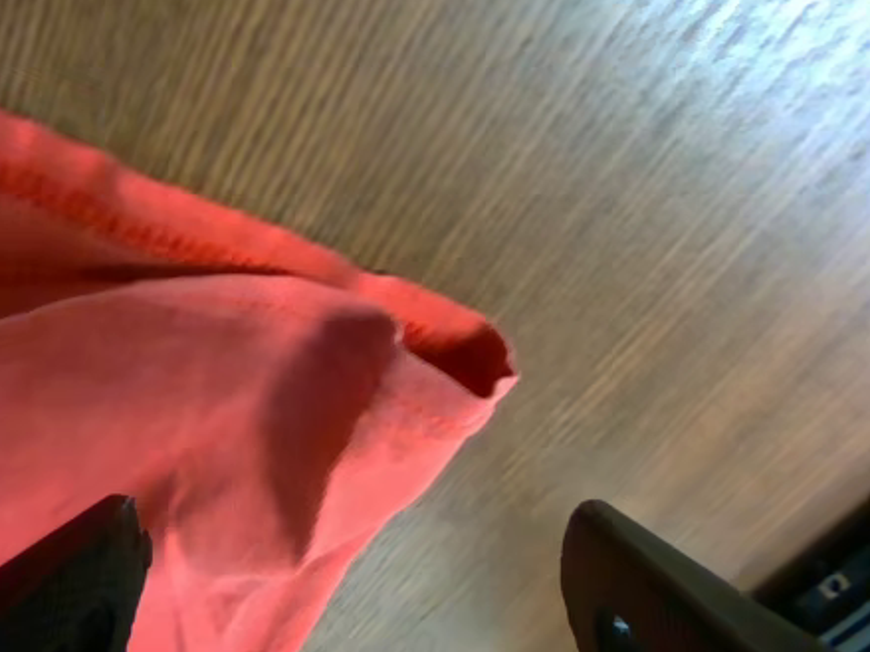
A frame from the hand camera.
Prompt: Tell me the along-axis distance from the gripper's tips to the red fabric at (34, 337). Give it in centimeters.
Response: Approx. 4.2 cm.

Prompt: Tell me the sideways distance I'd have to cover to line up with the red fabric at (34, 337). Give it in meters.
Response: That's 0.064 m left.

